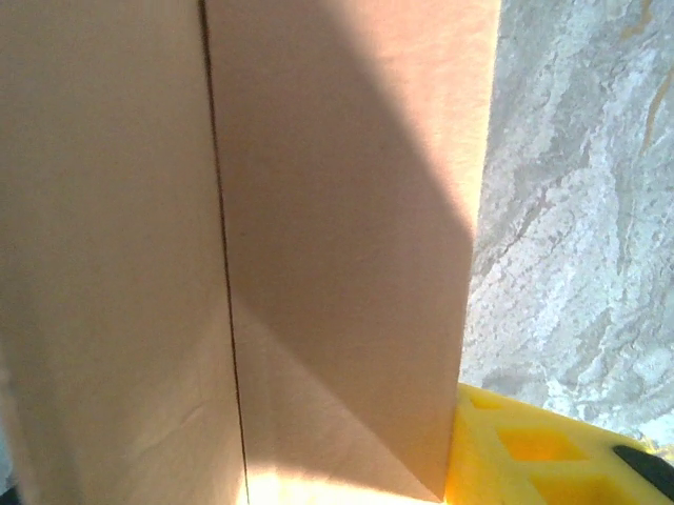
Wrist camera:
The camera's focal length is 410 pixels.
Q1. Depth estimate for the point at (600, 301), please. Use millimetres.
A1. 165 mm

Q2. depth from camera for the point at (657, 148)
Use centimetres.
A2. 14.9 cm

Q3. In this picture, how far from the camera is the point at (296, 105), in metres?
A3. 0.054 m

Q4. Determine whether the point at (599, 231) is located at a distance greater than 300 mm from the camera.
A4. Nope

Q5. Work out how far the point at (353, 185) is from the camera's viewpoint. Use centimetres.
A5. 5.8 cm

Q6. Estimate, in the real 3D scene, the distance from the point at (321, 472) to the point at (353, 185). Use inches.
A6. 2.1 in

